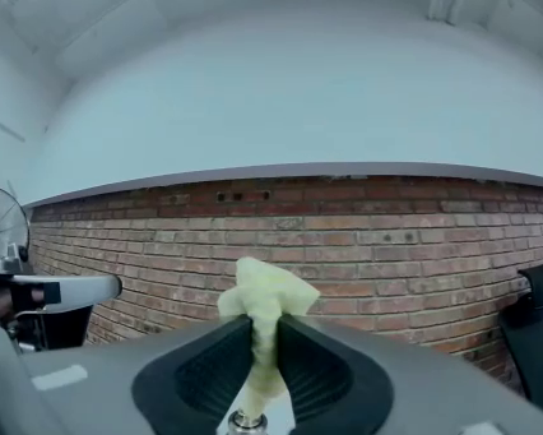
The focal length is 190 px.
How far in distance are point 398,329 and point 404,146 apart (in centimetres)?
65.0

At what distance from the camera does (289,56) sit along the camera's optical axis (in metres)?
0.829

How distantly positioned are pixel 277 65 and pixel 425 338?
132.8 centimetres

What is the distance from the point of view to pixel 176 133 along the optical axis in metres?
0.780

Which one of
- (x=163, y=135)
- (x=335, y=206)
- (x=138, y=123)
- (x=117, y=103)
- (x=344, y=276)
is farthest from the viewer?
(x=117, y=103)

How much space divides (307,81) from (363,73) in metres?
0.273

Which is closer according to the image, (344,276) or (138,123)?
(344,276)

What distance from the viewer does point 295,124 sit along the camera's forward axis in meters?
0.693

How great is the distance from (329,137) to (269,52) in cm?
66.9

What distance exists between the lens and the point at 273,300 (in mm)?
106

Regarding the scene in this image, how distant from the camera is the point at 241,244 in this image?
740mm

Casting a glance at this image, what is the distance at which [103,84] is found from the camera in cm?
116.7

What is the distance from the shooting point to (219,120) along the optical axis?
75.7 centimetres

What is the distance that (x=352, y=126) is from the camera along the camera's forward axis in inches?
25.80

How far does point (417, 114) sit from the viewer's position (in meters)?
0.635

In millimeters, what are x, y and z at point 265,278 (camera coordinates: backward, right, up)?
(-112, -3, -36)

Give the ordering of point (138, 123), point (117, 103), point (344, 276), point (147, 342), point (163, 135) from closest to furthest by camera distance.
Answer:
point (147, 342) → point (344, 276) → point (163, 135) → point (138, 123) → point (117, 103)

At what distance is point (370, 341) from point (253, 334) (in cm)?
6.3

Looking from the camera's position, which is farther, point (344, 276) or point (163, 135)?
point (163, 135)

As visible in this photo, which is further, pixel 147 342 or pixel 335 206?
pixel 335 206

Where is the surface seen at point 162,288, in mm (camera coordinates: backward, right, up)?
(-741, -469, -310)

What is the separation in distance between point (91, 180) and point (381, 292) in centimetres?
148.1

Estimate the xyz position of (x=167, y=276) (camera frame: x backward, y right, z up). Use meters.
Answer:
(-0.753, -0.446, -0.254)
